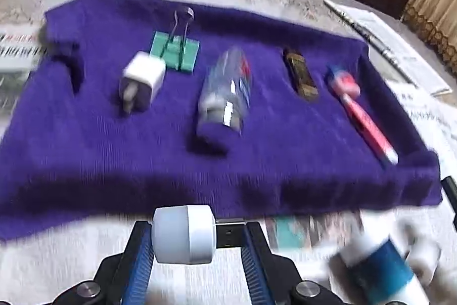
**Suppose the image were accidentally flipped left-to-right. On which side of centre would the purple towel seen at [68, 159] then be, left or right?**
Right

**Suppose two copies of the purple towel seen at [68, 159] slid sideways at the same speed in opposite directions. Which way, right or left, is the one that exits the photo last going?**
Right

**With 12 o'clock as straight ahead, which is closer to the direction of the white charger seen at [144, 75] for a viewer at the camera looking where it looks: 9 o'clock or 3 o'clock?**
9 o'clock

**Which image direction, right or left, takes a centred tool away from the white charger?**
Right

